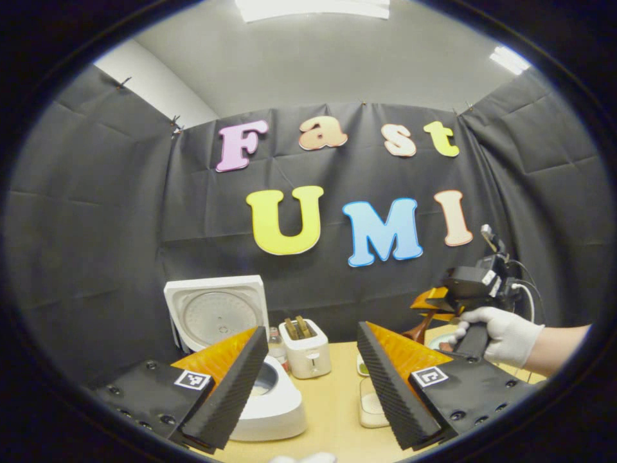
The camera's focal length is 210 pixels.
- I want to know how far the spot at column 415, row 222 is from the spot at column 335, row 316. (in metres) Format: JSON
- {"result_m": 0.638}
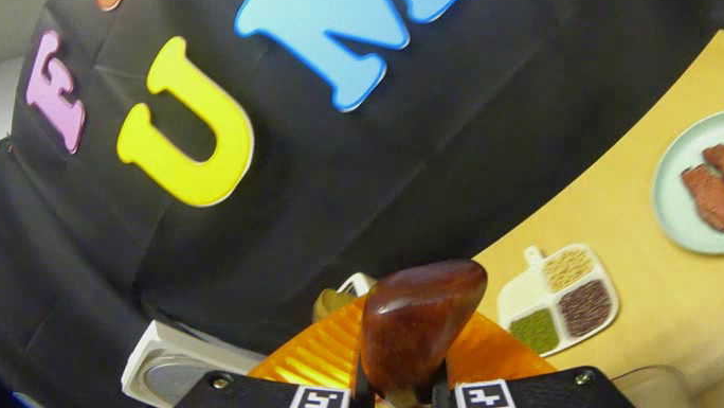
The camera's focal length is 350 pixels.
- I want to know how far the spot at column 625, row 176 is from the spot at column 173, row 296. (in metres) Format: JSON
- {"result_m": 1.069}
